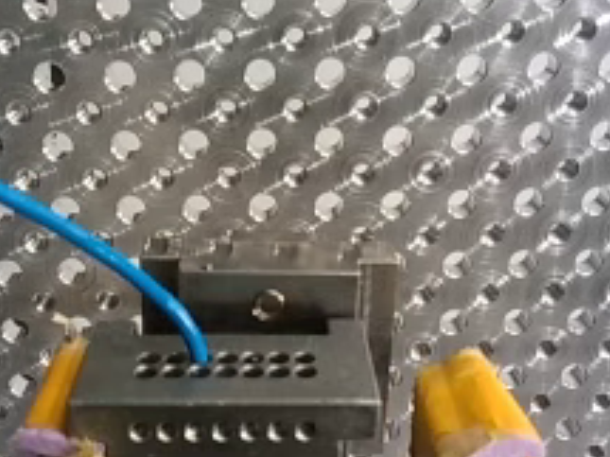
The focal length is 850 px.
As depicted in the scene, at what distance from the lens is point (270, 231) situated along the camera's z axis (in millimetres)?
261

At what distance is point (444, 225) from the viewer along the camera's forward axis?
26.2cm

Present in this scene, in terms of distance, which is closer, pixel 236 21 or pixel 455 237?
pixel 236 21

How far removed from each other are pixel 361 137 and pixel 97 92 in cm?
7.7

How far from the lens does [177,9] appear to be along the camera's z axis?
23.7 centimetres

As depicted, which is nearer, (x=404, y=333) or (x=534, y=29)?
(x=534, y=29)

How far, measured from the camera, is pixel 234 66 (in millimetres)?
243

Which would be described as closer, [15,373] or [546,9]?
[546,9]

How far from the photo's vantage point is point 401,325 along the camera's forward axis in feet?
0.897

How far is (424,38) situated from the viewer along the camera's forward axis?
243mm

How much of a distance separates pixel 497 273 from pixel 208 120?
0.332 ft

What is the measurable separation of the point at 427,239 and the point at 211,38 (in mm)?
89

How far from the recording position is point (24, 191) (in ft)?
0.827

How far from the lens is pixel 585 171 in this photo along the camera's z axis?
259mm

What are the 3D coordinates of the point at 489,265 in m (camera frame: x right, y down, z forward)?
(0.057, 0.011, 0.268)

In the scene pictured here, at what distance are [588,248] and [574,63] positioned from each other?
57 millimetres

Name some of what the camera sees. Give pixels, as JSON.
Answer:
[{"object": "grey metal block", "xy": [225, 387]}]

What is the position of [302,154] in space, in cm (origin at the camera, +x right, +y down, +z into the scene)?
(-0.1, -2.2, 25.2)
